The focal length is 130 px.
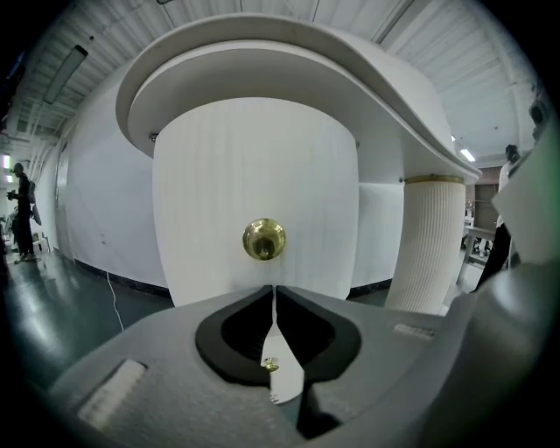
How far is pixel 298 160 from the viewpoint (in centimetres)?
10.9

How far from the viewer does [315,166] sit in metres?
0.113

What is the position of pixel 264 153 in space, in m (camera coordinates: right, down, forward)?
(-0.013, -0.059, 0.105)

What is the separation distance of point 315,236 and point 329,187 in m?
0.048

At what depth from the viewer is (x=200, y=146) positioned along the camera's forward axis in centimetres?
10.1

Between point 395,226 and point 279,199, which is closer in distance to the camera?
point 279,199

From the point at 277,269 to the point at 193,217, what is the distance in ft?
0.291

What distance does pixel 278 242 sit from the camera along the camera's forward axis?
11.2 centimetres

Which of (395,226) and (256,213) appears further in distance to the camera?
(395,226)

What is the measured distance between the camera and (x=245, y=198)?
0.351 ft

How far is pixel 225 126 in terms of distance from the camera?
3.95 inches

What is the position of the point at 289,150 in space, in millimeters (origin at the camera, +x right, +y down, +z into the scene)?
(8, -64, 107)

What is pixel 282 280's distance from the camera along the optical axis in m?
0.115

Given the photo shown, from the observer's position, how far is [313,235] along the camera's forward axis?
0.390 feet

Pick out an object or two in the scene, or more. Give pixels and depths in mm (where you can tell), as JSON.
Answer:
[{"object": "drawer", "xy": [255, 166], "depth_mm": 105}, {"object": "brass knob", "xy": [263, 240]}]

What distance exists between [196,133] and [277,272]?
0.152 metres

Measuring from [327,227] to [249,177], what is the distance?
8.4 cm
